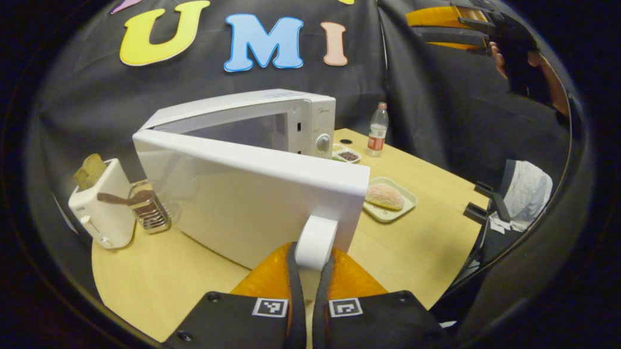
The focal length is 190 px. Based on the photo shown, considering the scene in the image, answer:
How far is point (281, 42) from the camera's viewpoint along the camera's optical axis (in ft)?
2.00

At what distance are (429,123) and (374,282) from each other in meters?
1.16

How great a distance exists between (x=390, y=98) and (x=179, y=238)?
4.171 feet

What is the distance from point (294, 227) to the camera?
0.492 feet

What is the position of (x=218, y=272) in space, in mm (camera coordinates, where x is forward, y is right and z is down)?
(291, -177, 220)

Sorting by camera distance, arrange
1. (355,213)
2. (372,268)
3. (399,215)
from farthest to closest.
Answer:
(399,215) > (372,268) > (355,213)

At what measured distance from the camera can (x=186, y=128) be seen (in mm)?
288

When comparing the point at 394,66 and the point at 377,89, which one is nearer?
the point at 394,66

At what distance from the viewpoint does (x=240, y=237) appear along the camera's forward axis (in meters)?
0.20

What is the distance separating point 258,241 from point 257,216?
2.04 inches

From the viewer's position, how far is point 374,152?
71.0cm

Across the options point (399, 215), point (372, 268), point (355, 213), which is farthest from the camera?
point (399, 215)

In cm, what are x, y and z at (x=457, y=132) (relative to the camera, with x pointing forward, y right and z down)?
(86.6, 89.4, -27.3)

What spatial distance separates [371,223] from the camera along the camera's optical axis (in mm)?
423

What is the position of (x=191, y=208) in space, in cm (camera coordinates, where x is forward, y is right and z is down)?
(21.7, -16.1, 5.4)

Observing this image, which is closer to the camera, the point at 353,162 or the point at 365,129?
the point at 353,162

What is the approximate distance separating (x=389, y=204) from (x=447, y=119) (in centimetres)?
86.8

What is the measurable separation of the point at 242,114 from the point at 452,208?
0.63 metres

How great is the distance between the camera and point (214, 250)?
0.30 meters

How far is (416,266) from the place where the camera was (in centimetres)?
30.4

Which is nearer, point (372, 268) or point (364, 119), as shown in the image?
point (372, 268)

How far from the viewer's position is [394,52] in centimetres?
83.3

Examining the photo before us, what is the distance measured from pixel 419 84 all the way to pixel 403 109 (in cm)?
21.4
